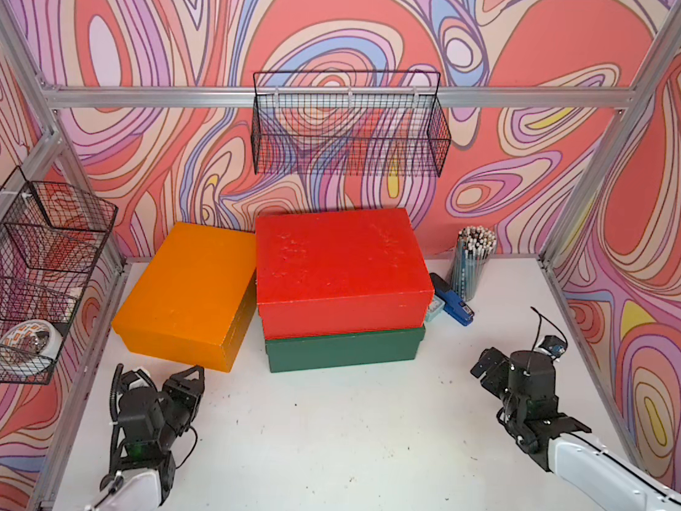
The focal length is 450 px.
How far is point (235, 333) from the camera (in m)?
0.98
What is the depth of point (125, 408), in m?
0.68
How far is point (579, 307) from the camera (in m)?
1.14
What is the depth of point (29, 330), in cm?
74.5
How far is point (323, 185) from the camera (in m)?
1.10
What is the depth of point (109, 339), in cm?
106.9
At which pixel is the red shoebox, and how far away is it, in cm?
(349, 272), 89.1 cm
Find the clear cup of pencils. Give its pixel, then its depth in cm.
(475, 244), 100.7 cm
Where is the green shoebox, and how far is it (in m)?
(403, 345), 0.943 m
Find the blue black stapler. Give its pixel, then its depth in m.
(451, 301), 1.092 m
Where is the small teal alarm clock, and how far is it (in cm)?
(437, 305), 109.3 cm
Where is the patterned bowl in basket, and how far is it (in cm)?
(26, 350), 71.1 cm
